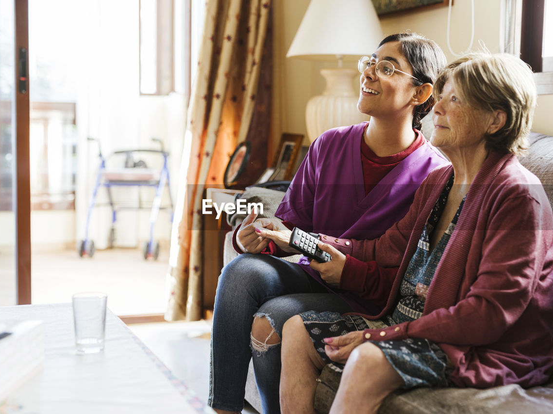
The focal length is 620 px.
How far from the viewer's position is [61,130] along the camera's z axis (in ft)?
13.8

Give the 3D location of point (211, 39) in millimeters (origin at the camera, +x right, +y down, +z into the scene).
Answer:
(-300, -782, 2871)

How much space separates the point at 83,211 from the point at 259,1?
231cm

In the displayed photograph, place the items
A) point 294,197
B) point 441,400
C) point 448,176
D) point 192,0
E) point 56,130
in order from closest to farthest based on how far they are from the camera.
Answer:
point 441,400 < point 448,176 < point 294,197 < point 192,0 < point 56,130

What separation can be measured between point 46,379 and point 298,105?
7.82 feet

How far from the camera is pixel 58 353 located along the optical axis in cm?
115

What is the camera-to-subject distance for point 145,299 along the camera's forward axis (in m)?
3.58

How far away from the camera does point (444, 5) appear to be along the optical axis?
7.45 ft

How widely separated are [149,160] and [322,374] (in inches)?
142

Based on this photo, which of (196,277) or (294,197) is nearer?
(294,197)

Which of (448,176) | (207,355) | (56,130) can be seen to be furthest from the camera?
(56,130)

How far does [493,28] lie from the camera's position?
2075 millimetres

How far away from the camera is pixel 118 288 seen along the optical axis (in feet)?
12.4

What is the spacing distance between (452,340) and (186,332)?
1.94 metres

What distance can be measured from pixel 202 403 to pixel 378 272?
2.15 feet

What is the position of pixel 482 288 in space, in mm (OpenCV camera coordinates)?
(368, 146, 1102)

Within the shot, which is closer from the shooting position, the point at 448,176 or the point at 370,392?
the point at 370,392

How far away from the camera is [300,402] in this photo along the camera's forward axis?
4.28 feet

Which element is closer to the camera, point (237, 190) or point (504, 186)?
point (504, 186)

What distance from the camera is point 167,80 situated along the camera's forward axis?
4.58m

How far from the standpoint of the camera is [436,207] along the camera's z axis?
4.44 feet

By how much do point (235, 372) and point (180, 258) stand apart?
1475 millimetres

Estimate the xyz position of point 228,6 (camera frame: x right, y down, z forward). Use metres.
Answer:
(-0.23, -0.95, 2.90)
